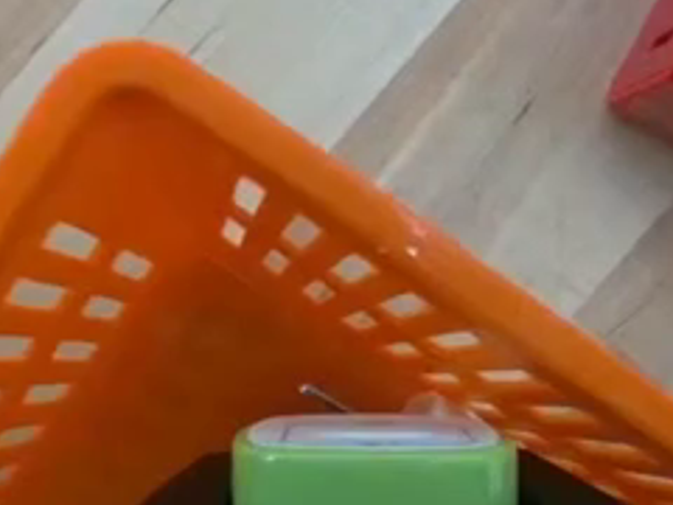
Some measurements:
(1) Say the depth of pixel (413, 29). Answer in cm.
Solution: 14.2
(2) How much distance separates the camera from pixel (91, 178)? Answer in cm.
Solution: 8.8
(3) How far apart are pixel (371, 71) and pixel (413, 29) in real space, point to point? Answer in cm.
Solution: 0.9
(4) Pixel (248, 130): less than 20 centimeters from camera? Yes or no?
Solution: yes
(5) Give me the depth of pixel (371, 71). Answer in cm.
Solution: 14.2
